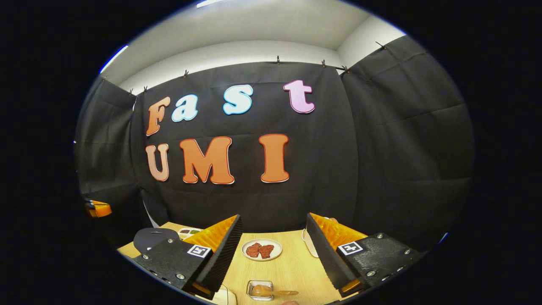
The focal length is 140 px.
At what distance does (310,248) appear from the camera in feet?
1.505

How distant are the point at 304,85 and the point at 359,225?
1118mm

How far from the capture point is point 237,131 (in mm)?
731

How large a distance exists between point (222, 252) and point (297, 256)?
1.963 feet

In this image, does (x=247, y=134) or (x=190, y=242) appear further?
(x=247, y=134)

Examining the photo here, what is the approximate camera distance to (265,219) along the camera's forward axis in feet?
2.430

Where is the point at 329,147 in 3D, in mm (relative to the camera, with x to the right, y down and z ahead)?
(349, -53, 763)

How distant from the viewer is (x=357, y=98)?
2.363 ft

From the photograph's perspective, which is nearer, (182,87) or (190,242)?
(190,242)

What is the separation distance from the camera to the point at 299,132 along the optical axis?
760 mm

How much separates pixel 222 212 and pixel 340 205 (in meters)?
0.759

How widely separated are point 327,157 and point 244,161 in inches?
19.20

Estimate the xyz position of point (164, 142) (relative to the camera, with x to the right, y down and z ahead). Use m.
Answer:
(-0.733, -0.103, 0.713)

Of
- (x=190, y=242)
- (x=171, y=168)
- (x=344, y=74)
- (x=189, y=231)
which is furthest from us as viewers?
(x=344, y=74)

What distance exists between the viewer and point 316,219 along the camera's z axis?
0.126m

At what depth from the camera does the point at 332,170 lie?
0.760 metres

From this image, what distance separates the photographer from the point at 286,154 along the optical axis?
75.3 cm

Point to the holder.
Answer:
(259, 290)
